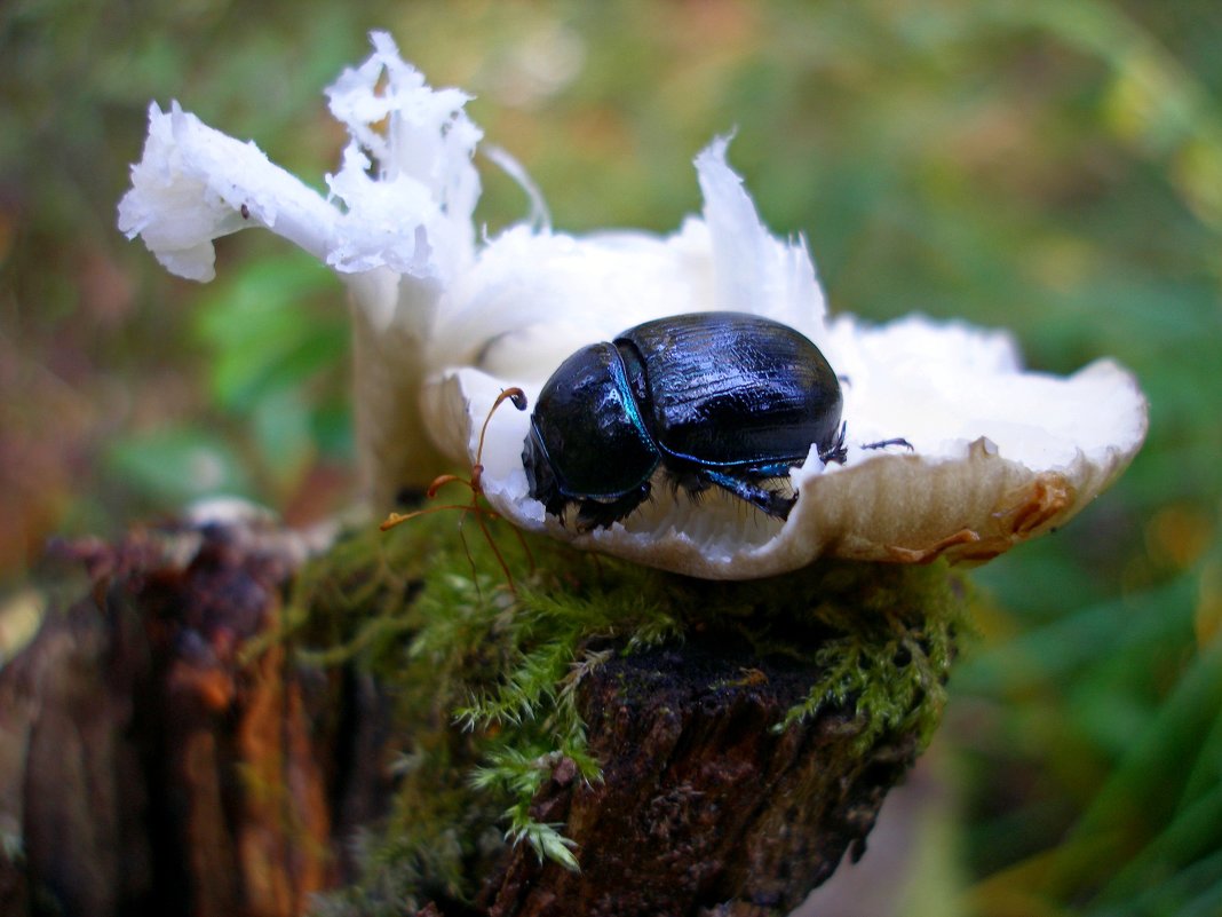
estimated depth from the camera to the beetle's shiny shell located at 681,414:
6.2 centimetres
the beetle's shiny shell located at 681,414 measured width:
0.9 centimetres
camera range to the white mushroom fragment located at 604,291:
7.4 centimetres
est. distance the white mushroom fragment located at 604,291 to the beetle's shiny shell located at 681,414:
1.5 centimetres
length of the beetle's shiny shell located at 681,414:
1.7 centimetres
